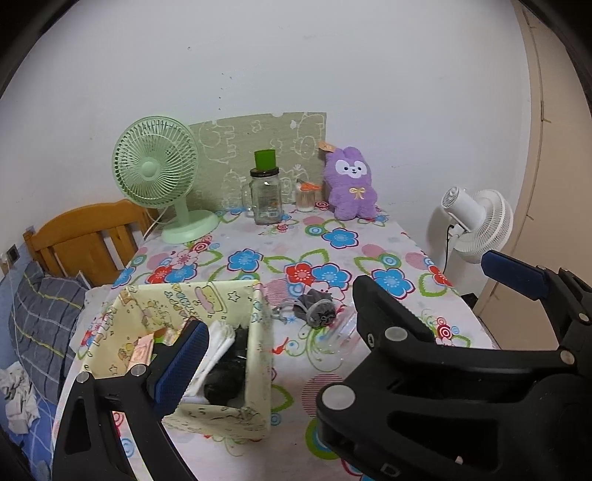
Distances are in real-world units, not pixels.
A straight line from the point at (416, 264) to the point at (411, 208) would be 432 mm long.
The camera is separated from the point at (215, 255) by 473 mm.
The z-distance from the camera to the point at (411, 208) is 761 mm.
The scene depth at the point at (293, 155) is 622 mm.
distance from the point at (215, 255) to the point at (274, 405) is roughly 343 mm
